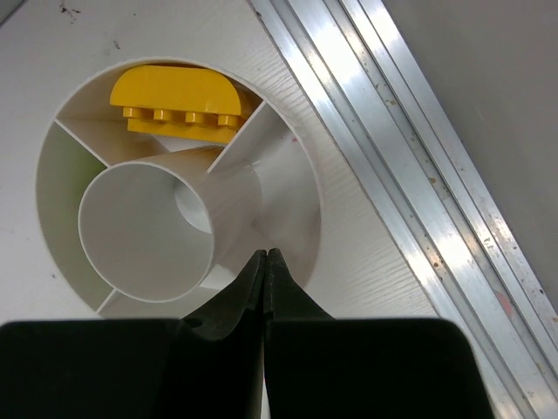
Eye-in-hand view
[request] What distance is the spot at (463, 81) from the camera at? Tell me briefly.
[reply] From where the picture was taken, the spot at (463, 81) is about 23.3 centimeters away.
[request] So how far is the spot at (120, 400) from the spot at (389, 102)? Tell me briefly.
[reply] The straight-line distance between the spot at (120, 400) and the spot at (389, 102) is 25.4 centimeters.
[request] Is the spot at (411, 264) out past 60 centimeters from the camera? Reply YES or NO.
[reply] NO.
